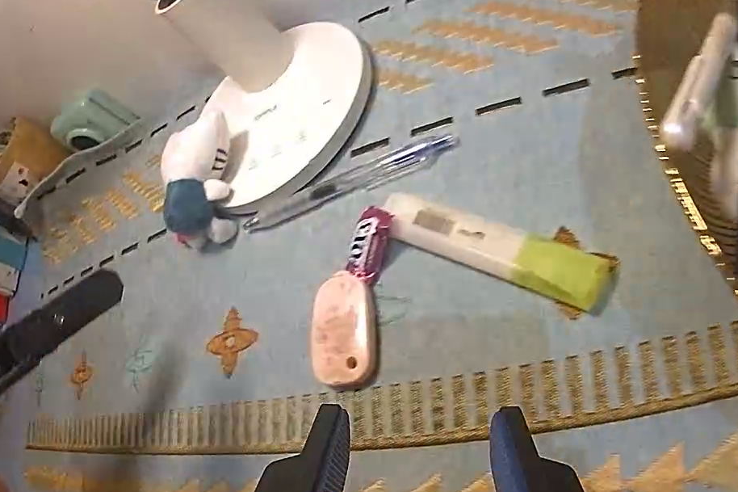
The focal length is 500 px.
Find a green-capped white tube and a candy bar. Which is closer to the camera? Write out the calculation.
Green-capped white tube: pixel (499, 249), depth: about 22.1 cm
Candy bar: pixel (368, 242), depth: about 24.7 cm
Compare the depths: 22.1 < 24.7
Closer to the camera: green-capped white tube
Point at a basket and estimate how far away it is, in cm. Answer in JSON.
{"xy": [685, 177], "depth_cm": 13.1}
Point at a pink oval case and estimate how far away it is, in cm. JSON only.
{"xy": [342, 330], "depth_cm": 24.5}
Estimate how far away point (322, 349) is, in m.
0.248
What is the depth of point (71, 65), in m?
0.350
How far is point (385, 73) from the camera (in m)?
0.304
